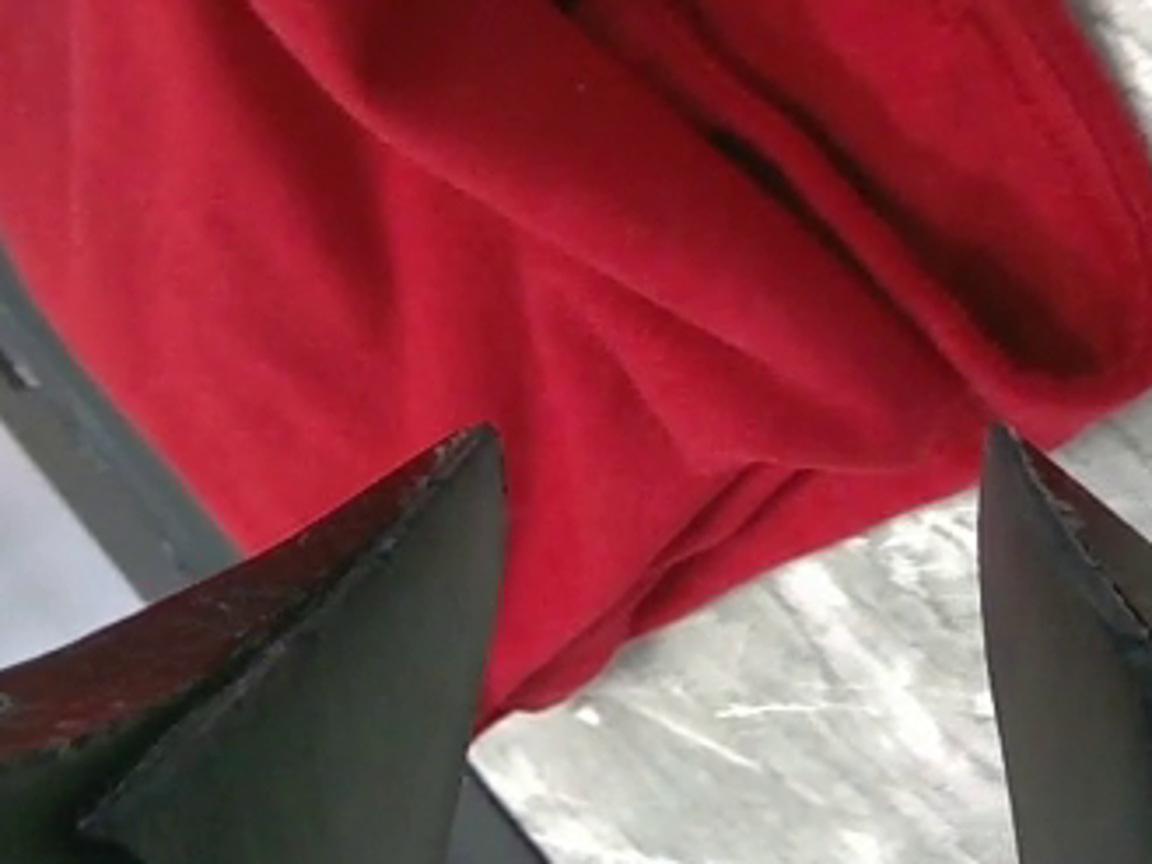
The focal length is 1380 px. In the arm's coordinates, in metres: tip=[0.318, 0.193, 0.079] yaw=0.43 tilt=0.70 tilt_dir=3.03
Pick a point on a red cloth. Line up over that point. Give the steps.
Red cloth: at (432, 36)
Spot straight below the gripper: (996, 253)
Error right in the picture ≈ -0.062 m
Error up in the picture ≈ 0.030 m
Picture right, in the arm's axes = (cos(yaw), sin(yaw)) = (cos(0.43), sin(0.43)) = (0.909, 0.417)
Picture up, in the arm's axes = (-sin(yaw), cos(yaw)) = (-0.417, 0.909)
Move = error right · picture right + error up · picture up = -0.062 · (0.909, 0.417) + 0.030 · (-0.417, 0.909) = (-0.069, 0.001) m
Goal = tip + move = (0.318, 0.193) + (-0.069, 0.001) = (0.249, 0.194) m
Distance to move = √((-0.069)² + 0.001²) = 0.069 m
Already lined up (within 0.02 m)? 0.069 ≥ 0.02, so no
